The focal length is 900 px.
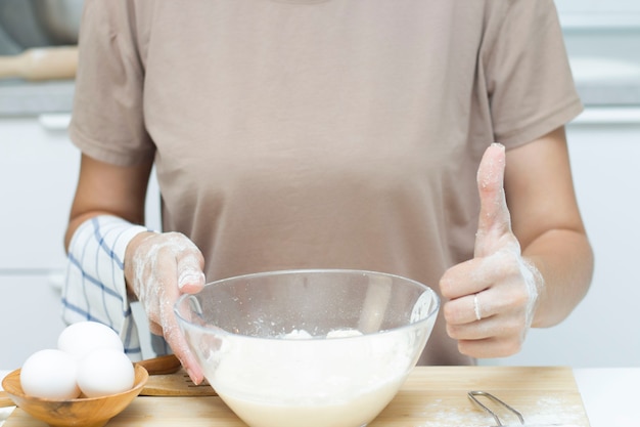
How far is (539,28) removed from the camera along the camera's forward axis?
1035 mm

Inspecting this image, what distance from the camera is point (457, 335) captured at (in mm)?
762

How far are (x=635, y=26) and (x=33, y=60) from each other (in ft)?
4.21

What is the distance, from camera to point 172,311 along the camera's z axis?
31.1 inches

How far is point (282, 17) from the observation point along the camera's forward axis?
104 cm

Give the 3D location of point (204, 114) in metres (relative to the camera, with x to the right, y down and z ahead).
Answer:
(-0.13, -0.11, 1.04)

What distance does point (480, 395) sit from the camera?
79 cm

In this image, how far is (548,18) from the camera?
104 centimetres

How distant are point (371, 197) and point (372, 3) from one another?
0.73 ft

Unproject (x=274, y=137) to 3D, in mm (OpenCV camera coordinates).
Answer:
(-51, -85, 1014)

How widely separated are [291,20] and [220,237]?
0.26 meters

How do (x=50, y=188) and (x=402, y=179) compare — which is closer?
(x=402, y=179)

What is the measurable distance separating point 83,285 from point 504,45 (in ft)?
1.84

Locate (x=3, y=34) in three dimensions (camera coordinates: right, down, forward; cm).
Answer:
(-72, -41, 206)

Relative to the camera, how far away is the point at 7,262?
1.68 metres

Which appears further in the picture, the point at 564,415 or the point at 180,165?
the point at 180,165

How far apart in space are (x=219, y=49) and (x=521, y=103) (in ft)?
1.17

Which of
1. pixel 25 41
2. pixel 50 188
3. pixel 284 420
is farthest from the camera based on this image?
pixel 25 41

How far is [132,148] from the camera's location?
1118 mm

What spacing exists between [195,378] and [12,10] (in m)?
1.54

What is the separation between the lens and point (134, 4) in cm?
107

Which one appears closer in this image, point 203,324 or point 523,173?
point 203,324

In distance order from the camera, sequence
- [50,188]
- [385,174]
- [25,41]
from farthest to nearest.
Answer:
[25,41] → [50,188] → [385,174]
